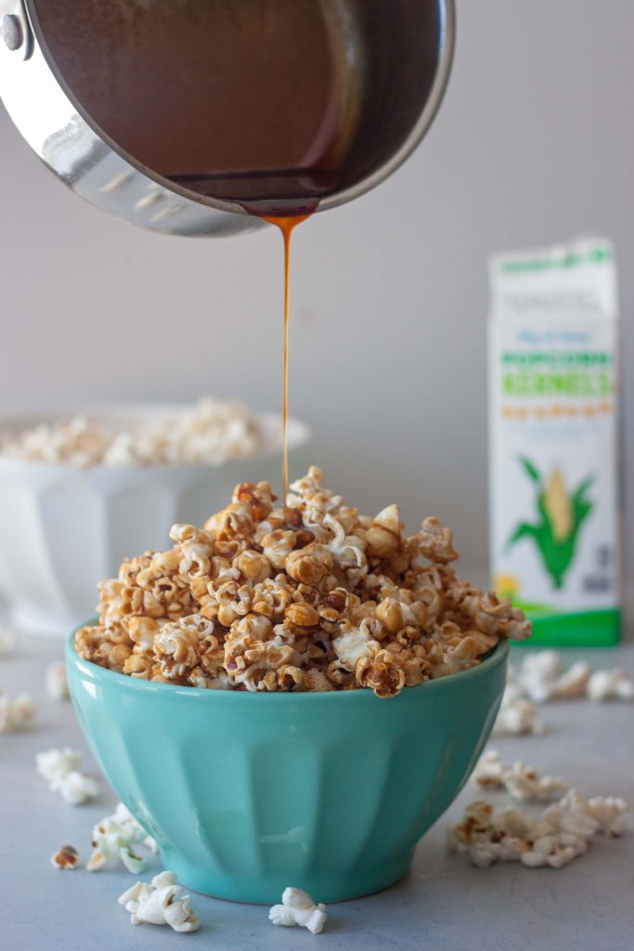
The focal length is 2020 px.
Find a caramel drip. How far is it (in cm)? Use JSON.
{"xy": [287, 232], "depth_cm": 80.8}
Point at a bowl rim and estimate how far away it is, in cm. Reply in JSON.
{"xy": [278, 695], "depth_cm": 67.6}
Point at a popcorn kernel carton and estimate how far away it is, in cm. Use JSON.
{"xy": [557, 440], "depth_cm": 105.9}
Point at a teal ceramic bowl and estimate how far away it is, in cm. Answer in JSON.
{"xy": [287, 775], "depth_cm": 68.6}
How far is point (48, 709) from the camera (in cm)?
95.9
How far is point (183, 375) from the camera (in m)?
1.254
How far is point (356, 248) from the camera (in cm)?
122.8
